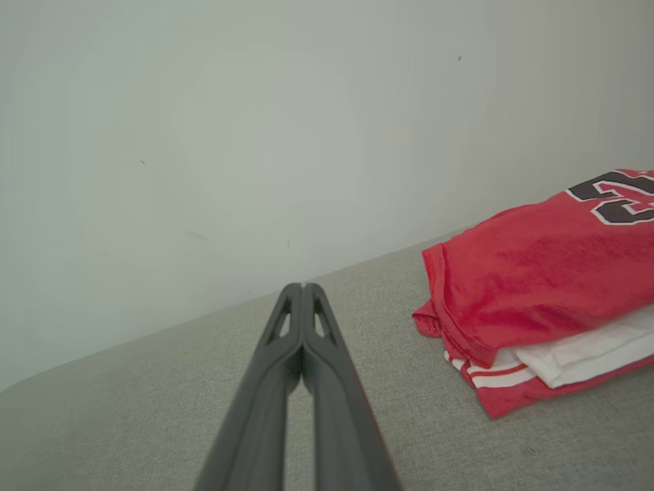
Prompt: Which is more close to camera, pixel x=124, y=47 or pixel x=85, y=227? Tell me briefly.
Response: It's pixel x=124, y=47.

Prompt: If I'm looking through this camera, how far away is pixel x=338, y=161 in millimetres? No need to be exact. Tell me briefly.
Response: 424 mm, roughly.

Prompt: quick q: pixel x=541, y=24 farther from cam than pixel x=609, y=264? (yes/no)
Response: Yes.

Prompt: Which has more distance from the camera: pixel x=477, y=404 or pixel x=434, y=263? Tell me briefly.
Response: Pixel x=434, y=263 is farther.

